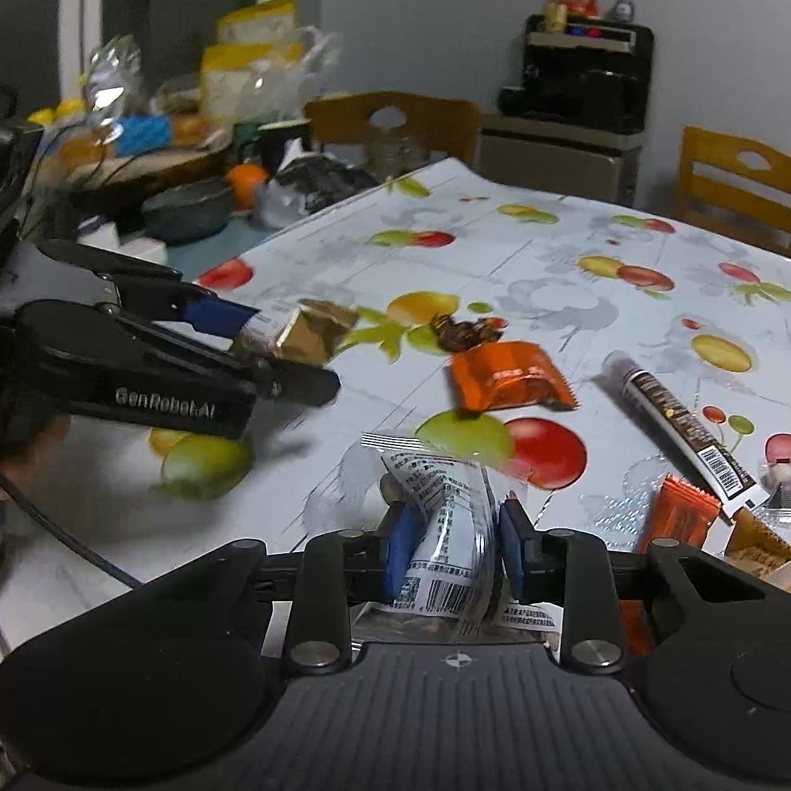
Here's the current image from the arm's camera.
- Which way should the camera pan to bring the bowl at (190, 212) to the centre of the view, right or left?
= left
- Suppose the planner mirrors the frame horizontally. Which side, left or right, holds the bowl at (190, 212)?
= right
